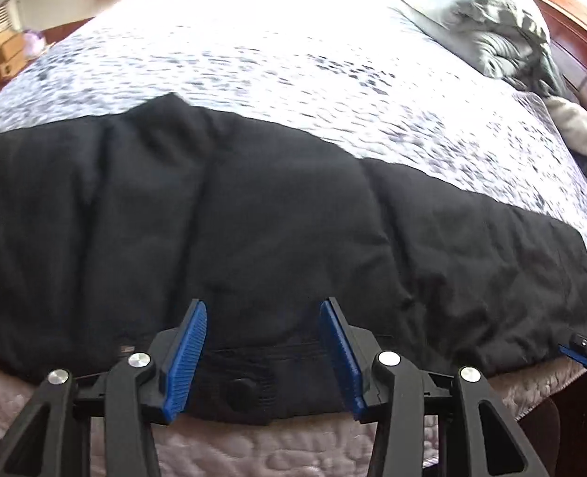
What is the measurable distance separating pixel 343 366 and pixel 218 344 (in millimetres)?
114

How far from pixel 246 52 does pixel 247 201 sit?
0.371 m

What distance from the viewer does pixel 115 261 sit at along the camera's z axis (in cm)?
17.7

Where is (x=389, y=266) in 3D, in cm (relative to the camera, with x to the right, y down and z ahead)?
(8.1, 2.4, 23.1)

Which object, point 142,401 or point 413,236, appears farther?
point 413,236

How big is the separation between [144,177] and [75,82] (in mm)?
314

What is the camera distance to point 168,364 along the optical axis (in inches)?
2.82

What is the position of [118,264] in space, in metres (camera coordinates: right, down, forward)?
(-0.125, 0.020, 0.177)

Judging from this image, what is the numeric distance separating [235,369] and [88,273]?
0.405ft

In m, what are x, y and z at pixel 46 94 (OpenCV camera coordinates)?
(-0.387, -0.230, 0.282)

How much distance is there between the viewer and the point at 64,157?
0.618 feet

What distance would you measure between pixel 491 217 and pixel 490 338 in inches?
6.13

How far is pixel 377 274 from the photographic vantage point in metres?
0.229

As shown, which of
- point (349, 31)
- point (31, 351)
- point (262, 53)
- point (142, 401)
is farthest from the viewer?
point (349, 31)

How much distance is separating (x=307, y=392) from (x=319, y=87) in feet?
1.345

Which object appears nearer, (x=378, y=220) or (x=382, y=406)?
(x=382, y=406)

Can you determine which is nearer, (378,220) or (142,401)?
(142,401)

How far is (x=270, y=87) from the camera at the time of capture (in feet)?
1.215

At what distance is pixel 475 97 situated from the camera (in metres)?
0.563

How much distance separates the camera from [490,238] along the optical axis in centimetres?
28.6

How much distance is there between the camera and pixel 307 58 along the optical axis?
0.465 m

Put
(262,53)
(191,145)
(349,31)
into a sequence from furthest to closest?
(349,31) > (262,53) > (191,145)

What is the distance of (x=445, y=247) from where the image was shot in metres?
0.247
